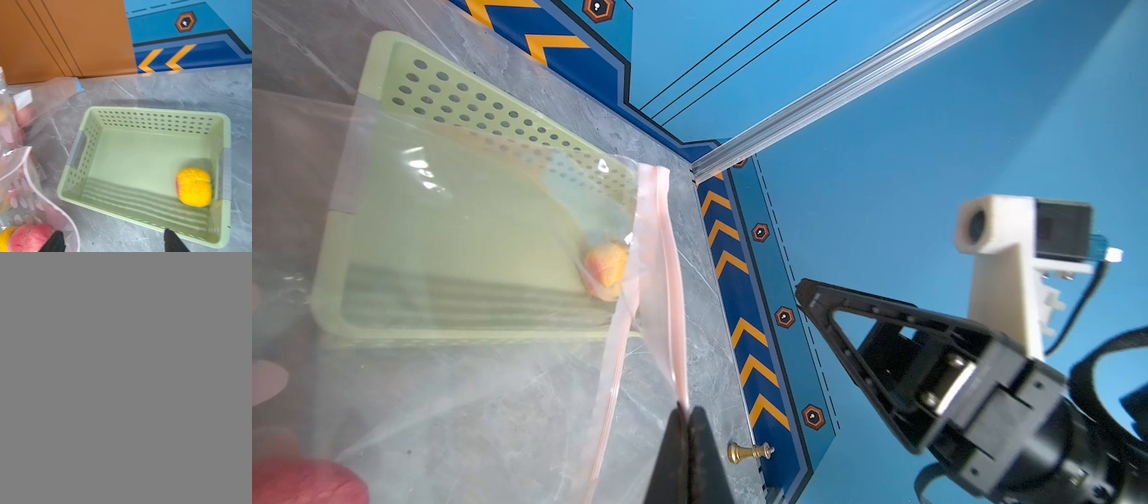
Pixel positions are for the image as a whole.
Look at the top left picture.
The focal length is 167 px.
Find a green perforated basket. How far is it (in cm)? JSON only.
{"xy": [224, 134], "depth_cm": 28.6}
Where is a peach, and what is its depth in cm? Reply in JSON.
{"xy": [193, 188], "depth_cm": 29.4}
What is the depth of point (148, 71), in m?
0.535
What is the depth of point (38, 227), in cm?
30.1
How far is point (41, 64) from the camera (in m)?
0.600
